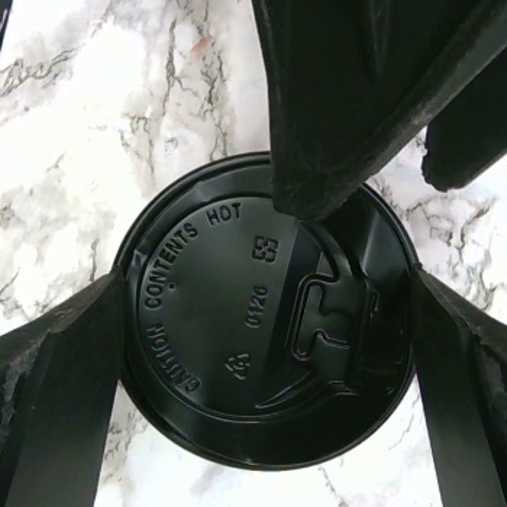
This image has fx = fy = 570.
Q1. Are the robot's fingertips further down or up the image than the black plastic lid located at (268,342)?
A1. up

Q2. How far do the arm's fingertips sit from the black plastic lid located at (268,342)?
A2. 0.014 m

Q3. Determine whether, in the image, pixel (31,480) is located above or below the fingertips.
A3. below

